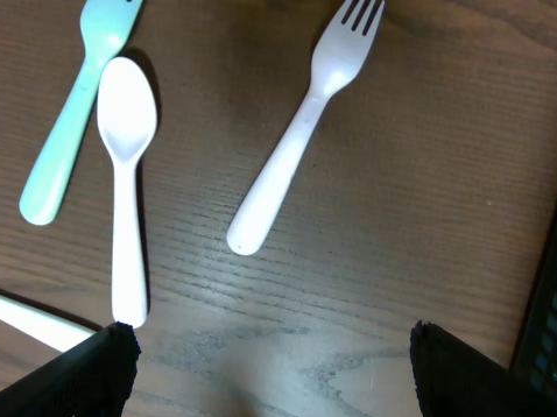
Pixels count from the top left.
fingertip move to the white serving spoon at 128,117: left: 7.6 centimetres, then up: 2.7 centimetres, then forward: 13.6 centimetres
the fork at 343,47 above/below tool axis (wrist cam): up: 6.2 centimetres
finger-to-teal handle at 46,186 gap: 18.3 centimetres
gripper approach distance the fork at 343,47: 13.9 centimetres
